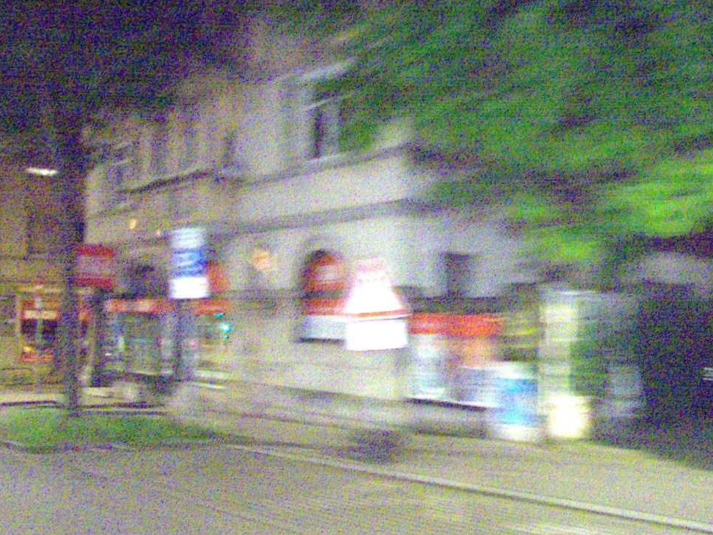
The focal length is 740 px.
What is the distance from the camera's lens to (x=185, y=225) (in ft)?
51.5

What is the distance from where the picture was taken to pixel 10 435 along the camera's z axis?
41.1 ft

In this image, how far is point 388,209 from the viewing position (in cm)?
1186

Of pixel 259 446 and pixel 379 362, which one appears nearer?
pixel 259 446

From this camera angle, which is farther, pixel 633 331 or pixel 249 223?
pixel 249 223

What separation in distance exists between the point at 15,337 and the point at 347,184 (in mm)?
23273

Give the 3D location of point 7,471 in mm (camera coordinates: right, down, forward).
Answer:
(-4212, 2451, 9800)

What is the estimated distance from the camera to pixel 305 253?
13.7m

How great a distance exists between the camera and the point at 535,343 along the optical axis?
9.63m

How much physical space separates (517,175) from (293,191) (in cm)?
582

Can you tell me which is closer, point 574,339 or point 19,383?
point 574,339

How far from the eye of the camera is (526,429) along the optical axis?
9.55 meters

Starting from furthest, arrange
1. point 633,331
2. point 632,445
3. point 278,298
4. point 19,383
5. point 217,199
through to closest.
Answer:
point 19,383, point 217,199, point 278,298, point 633,331, point 632,445

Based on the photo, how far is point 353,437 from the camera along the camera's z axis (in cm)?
1130

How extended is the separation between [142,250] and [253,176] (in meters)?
5.15

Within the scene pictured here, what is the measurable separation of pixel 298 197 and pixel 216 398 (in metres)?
4.64

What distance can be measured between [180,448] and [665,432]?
715cm

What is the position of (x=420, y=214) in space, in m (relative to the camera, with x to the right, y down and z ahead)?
(1.02, -0.82, 11.85)

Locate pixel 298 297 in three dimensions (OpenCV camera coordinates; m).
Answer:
(-1.01, 0.55, 13.98)

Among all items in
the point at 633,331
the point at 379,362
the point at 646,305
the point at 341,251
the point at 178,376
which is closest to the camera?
the point at 633,331

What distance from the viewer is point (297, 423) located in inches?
528

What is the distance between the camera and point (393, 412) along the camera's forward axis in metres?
11.4

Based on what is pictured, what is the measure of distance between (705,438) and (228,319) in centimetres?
1040
